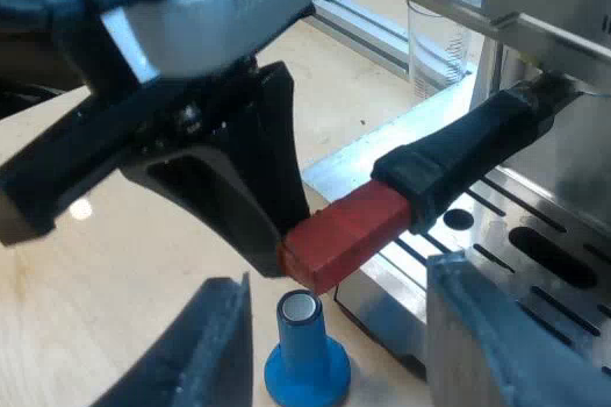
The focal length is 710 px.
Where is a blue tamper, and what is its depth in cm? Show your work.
Pixel: (307, 368)
Edge pixels: (271, 353), (345, 353)
Size in pixels = 345 − 271 = 74 px
Actual size ≈ 4.4 cm
Depth = focal length × actual size / size in pixels = 710 × 4.4 / 74 = 42.2 cm
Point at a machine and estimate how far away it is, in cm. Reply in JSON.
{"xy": [531, 284], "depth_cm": 39.6}
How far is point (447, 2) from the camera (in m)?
0.291
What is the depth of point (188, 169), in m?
0.251
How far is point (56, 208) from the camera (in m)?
0.191
